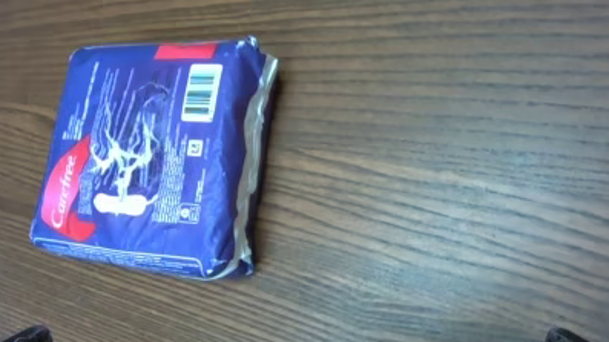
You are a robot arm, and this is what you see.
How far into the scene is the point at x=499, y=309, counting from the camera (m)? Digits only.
0.252
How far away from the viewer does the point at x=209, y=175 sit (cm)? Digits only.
25.2
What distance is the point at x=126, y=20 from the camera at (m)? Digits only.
0.366
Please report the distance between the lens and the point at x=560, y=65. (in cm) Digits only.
26.9
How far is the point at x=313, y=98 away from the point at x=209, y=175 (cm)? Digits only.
9.0
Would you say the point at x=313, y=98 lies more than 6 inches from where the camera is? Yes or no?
Yes.
